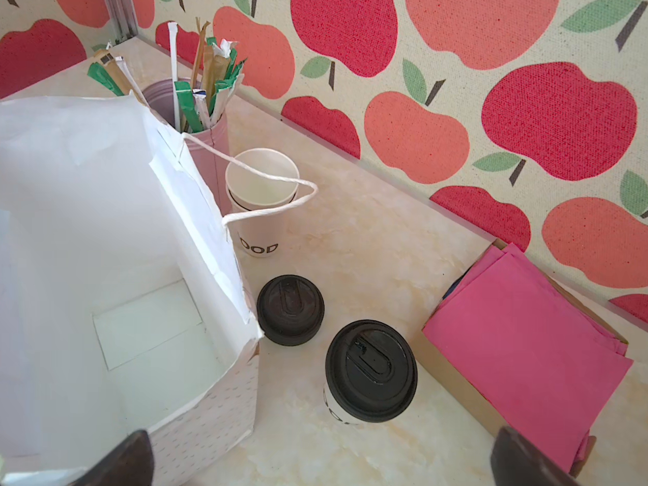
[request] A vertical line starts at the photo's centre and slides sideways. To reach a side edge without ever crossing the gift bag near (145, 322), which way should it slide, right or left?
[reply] right
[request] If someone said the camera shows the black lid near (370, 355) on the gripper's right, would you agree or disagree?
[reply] agree
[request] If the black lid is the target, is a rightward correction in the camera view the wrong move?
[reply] no
